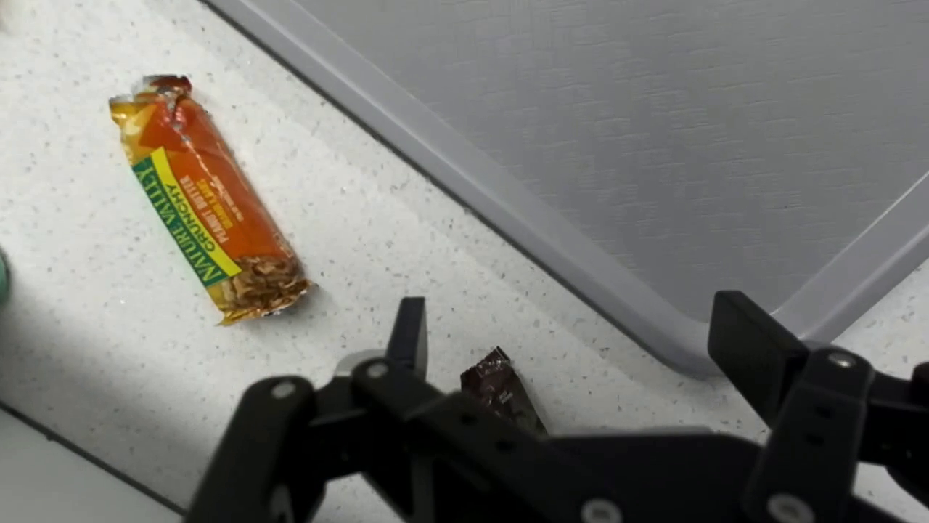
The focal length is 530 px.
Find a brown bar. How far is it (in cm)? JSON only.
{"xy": [501, 392], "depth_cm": 26.3}
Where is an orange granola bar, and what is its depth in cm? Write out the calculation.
Location: (210, 203)
Endpoints: (139, 83), (273, 313)
Apparent size = √((273 − 139)² + (313 − 83)²) = 266 px
True size ≈ 12.1 cm
Depth = focal length × true size ÷ apparent size = 530 × 12.1 ÷ 266 = 24.1 cm
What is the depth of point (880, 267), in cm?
24.1
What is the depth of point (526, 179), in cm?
25.2
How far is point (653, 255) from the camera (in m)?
0.257
